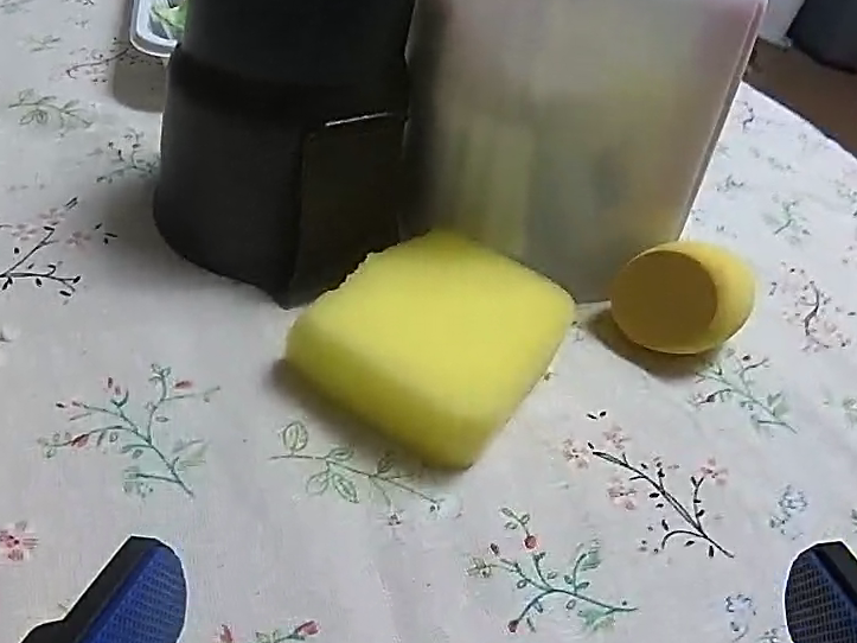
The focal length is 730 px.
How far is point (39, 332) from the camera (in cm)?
18.5
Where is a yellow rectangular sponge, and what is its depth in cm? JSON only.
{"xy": [429, 360], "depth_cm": 18.4}
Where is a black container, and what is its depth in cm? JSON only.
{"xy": [293, 87], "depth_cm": 18.8}
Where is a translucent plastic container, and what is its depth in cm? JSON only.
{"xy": [577, 81], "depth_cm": 19.9}
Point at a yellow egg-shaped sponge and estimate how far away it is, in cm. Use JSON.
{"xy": [684, 297], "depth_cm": 23.3}
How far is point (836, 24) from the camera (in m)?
2.281
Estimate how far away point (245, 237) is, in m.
0.212
